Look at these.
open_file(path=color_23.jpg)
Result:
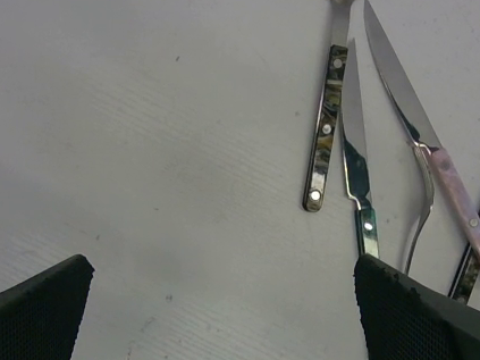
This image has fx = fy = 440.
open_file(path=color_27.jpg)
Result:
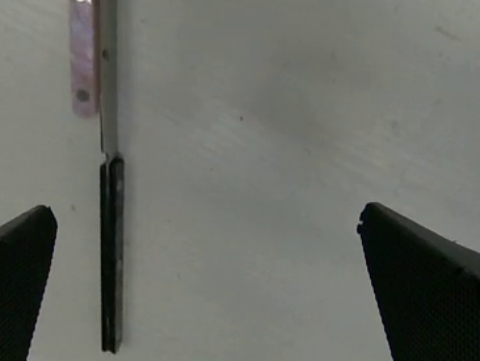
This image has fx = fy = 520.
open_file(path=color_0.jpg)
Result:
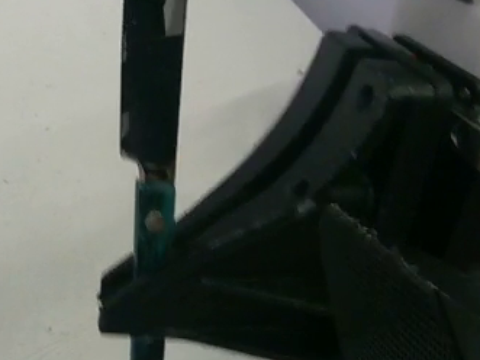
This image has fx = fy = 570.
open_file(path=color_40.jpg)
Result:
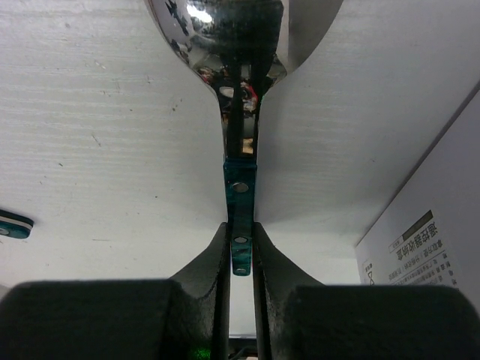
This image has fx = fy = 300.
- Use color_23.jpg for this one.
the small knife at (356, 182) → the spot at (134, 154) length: 15.5 centimetres
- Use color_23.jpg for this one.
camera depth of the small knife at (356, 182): 31.4 centimetres
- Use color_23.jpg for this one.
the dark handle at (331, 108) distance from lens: 30.6 centimetres
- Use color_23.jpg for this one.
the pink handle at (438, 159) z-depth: 31.7 centimetres
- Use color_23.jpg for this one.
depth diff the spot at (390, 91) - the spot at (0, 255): 4.9 centimetres
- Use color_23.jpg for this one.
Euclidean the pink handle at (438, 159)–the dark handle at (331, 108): 8.8 centimetres
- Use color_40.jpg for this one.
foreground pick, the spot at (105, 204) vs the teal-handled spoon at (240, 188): the teal-handled spoon at (240, 188)
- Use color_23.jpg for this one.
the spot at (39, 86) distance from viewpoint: 28.6 centimetres
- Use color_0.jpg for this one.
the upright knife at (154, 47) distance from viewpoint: 14.5 centimetres
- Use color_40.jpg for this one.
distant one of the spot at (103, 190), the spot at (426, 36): the spot at (103, 190)
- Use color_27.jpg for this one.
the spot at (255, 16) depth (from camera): 21.8 centimetres
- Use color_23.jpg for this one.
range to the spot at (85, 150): 28.8 centimetres
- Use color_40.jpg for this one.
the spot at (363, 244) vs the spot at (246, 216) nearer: the spot at (246, 216)
